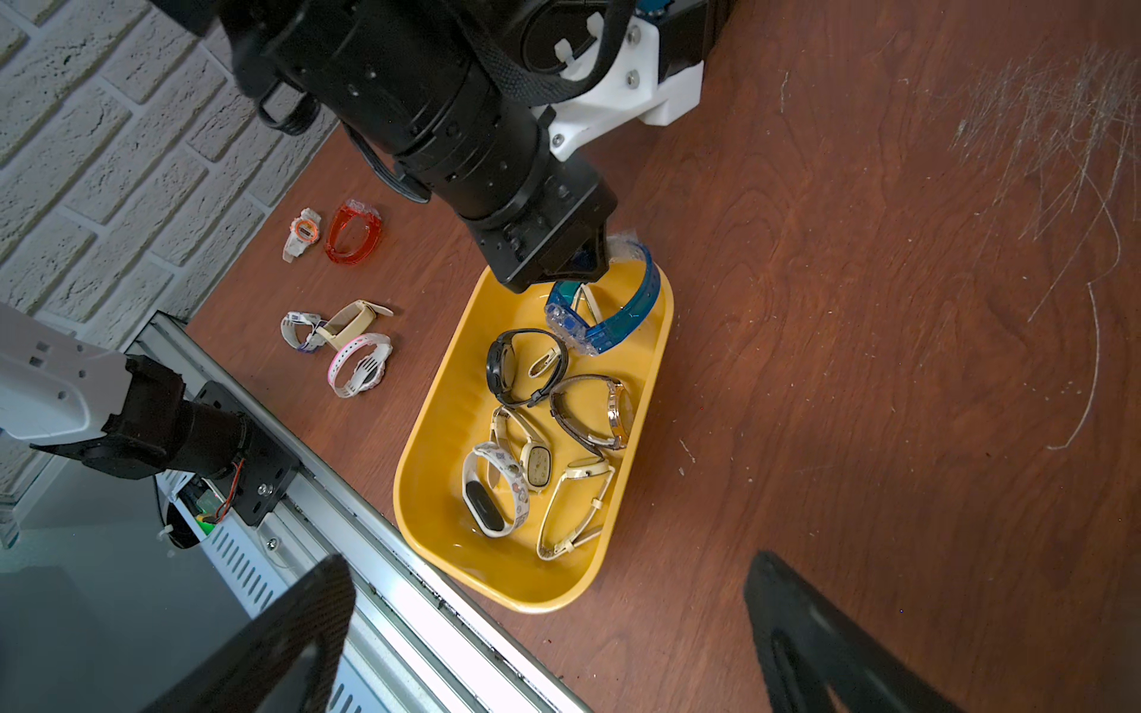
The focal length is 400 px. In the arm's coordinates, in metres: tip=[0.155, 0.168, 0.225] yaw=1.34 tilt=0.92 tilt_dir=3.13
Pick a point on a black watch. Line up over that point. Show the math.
Black watch: at (501, 355)
Spot straight below the gripper: (638, 559)
Error right in the image ≈ -0.097 m
Error up in the image ≈ 0.142 m
Image right, in the arm's axes = (cos(yaw), sin(yaw)) = (cos(1.34), sin(1.34)) = (0.229, 0.973)
Image up, in the arm's axes = (-sin(yaw), cos(yaw)) = (-0.973, 0.229)
Move = error right × image right + error up × image up = -0.097 × (0.229, 0.973) + 0.142 × (-0.973, 0.229) = (-0.160, -0.062) m
Goal = tip + move = (0.155, 0.168) + (-0.160, -0.062) = (-0.005, 0.106) m
Length of the move = √((-0.160)² + (-0.062)²) = 0.172 m
Lined up to begin with (within 0.02 m)? 0.172 ≥ 0.02, so no
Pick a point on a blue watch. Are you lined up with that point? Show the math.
Blue watch: at (592, 340)
Spot straight below the gripper: (638, 559)
Error right in the image ≈ -0.012 m
Error up in the image ≈ 0.120 m
Image right, in the arm's axes = (cos(yaw), sin(yaw)) = (cos(1.34), sin(1.34)) = (0.229, 0.973)
Image up, in the arm's axes = (-sin(yaw), cos(yaw)) = (-0.973, 0.229)
Move = error right × image right + error up × image up = -0.012 × (0.229, 0.973) + 0.120 × (-0.973, 0.229) = (-0.120, 0.016) m
Goal = tip + move = (0.155, 0.168) + (-0.120, 0.016) = (0.035, 0.184) m
Length of the move = √((-0.120)² + 0.016²) = 0.121 m
Lined up (within 0.02 m)? 0.121 ≥ 0.02, so no
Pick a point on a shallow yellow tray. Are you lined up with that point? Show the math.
Shallow yellow tray: at (501, 568)
Spot straight below the gripper: (638, 559)
Error right in the image ≈ -0.093 m
Error up in the image ≈ -0.006 m
Image right, in the arm's axes = (cos(yaw), sin(yaw)) = (cos(1.34), sin(1.34)) = (0.229, 0.973)
Image up, in the arm's axes = (-sin(yaw), cos(yaw)) = (-0.973, 0.229)
Move = error right × image right + error up × image up = -0.093 × (0.229, 0.973) + (-0.006) × (-0.973, 0.229) = (-0.015, -0.092) m
Goal = tip + move = (0.155, 0.168) + (-0.015, -0.092) = (0.140, 0.076) m
Length of the move = √((-0.015)² + (-0.092)²) = 0.093 m
Lined up (within 0.02 m)? 0.093 ≥ 0.02, so no
